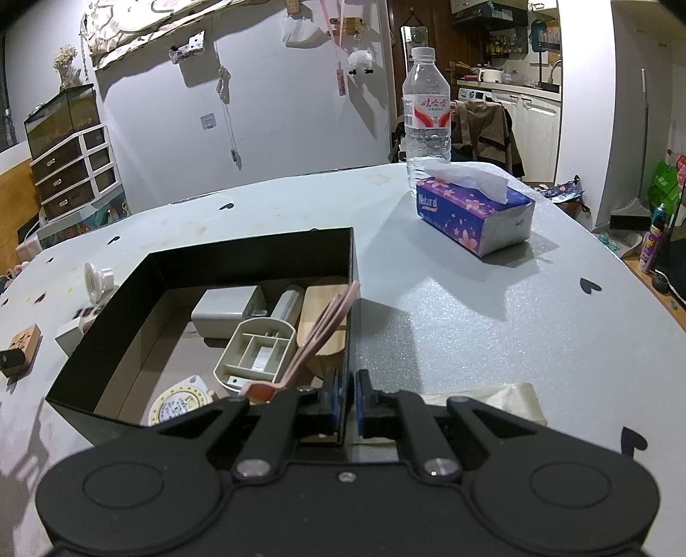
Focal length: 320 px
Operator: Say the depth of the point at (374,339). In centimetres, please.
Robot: 24.1 centimetres
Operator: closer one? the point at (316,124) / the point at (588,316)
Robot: the point at (588,316)
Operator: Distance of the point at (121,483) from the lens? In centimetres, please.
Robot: 4.1 centimetres
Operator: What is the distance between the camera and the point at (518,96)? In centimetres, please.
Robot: 161.4 centimetres
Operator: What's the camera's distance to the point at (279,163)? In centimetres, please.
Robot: 110.3 centimetres
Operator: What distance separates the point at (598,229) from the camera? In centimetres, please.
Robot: 126.0 centimetres
